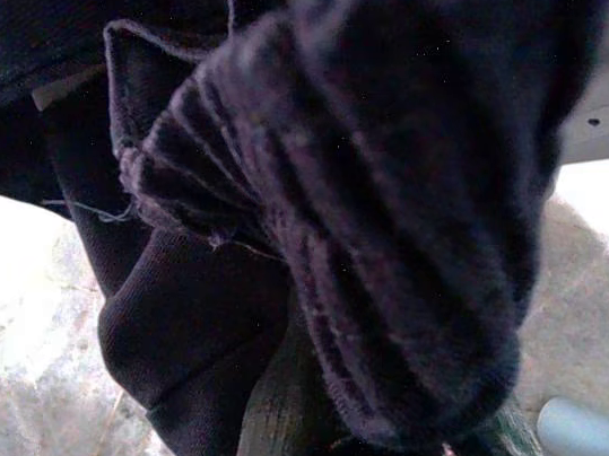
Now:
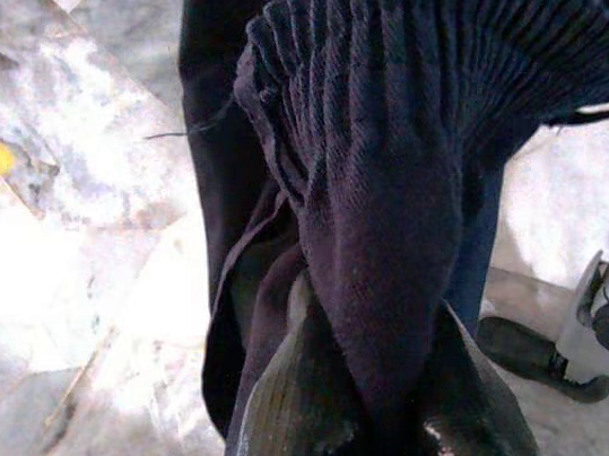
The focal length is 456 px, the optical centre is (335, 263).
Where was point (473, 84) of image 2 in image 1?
on the gripper
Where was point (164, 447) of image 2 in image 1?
[9, 390]
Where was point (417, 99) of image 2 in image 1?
moved
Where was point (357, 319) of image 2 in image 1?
moved
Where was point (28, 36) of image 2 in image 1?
out of view
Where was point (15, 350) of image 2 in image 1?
out of view
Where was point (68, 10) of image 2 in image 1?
out of view
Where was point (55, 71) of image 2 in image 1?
out of view
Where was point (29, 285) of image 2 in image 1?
out of view
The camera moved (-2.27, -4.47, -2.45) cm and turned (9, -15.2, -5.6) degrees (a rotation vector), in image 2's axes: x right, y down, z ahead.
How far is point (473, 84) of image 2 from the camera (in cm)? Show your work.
Same point in image 1: it moves with the camera, so can't triangulate
Depth ≈ 6.9 cm
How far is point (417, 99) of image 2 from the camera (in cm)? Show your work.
Same point in image 1: it moved, so can't triangulate
Depth ≈ 6.3 cm
